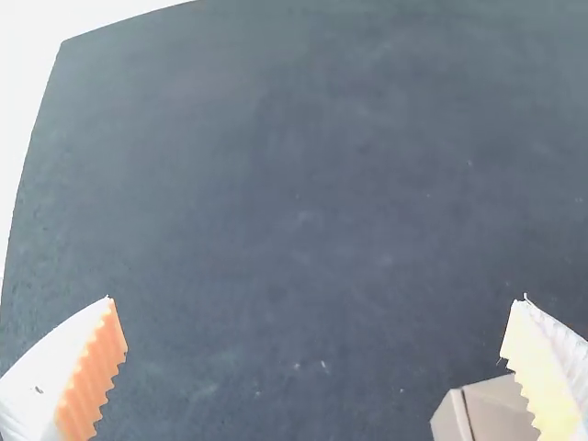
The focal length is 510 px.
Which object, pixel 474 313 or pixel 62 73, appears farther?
pixel 62 73

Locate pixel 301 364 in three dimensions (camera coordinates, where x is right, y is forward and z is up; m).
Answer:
(-0.011, 0.365, -0.099)

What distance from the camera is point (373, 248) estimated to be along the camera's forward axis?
42.2cm

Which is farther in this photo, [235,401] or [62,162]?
[62,162]

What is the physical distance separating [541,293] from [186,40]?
0.547 m

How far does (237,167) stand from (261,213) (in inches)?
2.53

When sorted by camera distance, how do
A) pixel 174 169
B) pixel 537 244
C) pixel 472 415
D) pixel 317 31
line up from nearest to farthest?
pixel 472 415, pixel 537 244, pixel 174 169, pixel 317 31

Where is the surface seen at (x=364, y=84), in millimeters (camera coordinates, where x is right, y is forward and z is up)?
(53, 551, 164)

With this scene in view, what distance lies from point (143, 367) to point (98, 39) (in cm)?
55.8

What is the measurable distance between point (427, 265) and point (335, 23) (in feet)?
1.269

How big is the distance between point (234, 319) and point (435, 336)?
15.6 centimetres

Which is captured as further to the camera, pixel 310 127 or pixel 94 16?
pixel 94 16

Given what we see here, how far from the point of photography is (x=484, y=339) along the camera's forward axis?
366 millimetres

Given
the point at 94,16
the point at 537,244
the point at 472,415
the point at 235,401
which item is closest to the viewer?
the point at 472,415

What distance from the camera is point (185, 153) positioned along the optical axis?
0.502 m

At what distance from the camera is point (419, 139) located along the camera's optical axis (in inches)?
19.50

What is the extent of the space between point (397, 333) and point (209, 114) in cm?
31.7

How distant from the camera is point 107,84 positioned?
1.951 feet

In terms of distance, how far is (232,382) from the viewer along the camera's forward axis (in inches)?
14.13

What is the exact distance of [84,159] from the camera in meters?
0.512

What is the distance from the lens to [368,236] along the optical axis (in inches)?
16.90

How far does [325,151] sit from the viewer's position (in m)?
0.491

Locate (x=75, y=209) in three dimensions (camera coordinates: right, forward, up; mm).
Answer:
(-249, 469, 22)
